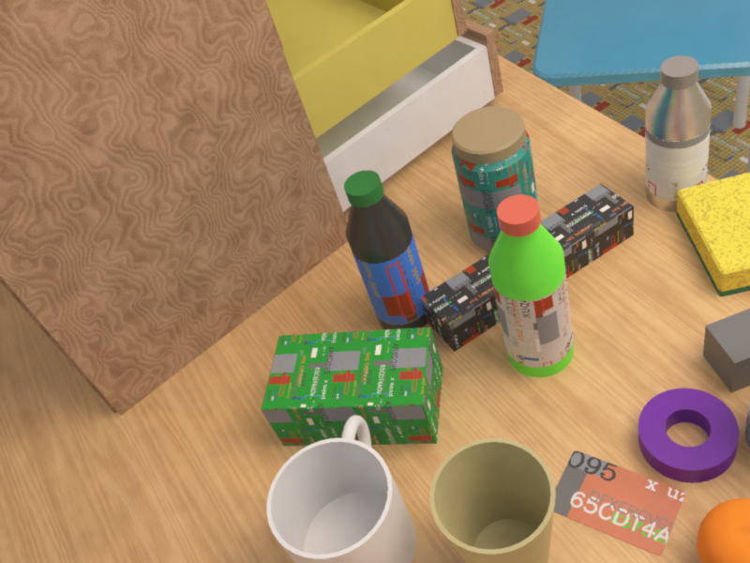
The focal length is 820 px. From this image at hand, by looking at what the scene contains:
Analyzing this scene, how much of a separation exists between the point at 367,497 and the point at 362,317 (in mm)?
191

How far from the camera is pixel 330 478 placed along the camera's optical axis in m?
0.638

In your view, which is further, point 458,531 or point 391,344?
point 391,344

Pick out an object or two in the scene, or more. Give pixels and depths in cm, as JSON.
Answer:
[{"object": "card", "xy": [618, 502], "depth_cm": 60.5}, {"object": "bottle", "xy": [531, 290], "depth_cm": 61.0}]

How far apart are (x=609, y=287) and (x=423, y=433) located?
0.221m

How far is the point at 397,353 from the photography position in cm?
67.0

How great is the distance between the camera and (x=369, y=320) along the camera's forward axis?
781 millimetres

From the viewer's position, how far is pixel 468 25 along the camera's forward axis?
0.895 meters

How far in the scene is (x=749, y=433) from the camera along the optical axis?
59.3 cm

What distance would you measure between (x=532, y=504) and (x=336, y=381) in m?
0.183

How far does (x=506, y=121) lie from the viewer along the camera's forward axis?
72.1 cm

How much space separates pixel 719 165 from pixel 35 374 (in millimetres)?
1613

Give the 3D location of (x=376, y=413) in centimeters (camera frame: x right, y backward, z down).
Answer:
(0.1, -64.9, 10.4)

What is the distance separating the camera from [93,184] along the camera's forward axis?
645 millimetres

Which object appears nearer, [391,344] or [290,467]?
[290,467]

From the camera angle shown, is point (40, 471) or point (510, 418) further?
point (40, 471)

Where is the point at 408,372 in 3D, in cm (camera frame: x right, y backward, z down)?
(2.7, -65.5, 7.3)

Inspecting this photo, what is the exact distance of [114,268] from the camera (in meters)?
0.695
